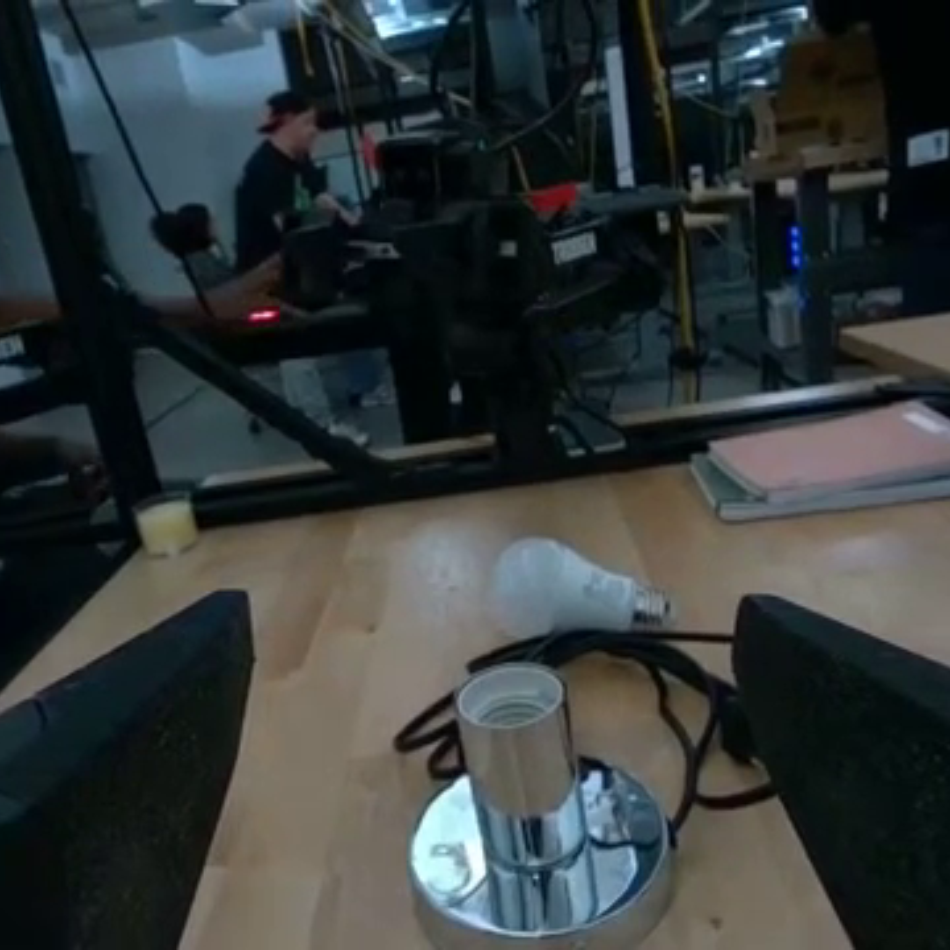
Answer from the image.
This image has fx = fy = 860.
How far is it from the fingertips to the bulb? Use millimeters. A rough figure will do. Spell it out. Three hundred sixty-eight millimetres.
